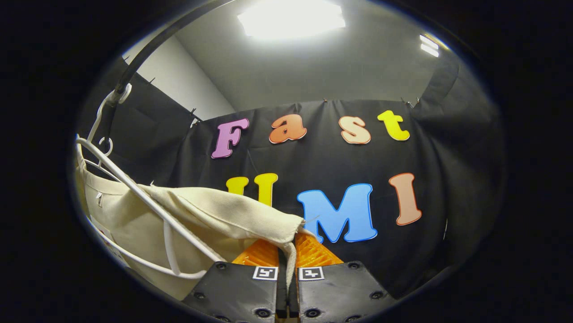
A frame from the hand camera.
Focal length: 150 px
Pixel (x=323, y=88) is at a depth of 2.132 metres.
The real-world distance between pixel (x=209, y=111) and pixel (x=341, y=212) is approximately 2.614 metres.
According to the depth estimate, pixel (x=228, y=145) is 0.868 metres from the camera.
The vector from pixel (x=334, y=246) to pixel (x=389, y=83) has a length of 2.895 metres.
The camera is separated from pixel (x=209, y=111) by 2.112 metres.
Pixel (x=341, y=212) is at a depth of 0.525 metres.
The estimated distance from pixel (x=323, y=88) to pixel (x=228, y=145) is 2.135 metres.
